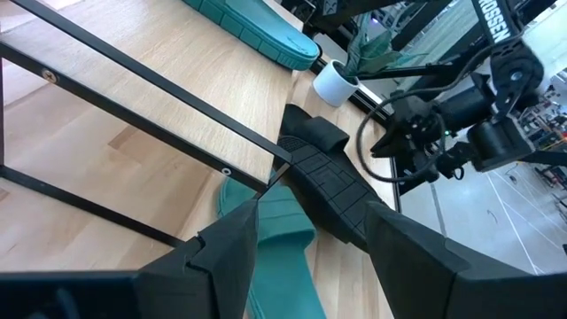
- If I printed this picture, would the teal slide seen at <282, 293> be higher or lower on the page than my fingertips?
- lower
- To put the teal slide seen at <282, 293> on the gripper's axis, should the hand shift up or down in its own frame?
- down
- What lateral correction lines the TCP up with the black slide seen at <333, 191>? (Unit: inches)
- right by 2.3 inches
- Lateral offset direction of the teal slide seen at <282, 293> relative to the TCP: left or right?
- left
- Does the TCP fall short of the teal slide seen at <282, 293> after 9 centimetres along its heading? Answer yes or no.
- yes
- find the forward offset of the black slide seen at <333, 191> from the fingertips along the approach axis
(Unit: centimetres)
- approx. 28.8 centimetres
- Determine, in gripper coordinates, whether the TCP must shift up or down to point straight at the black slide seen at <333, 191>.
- down
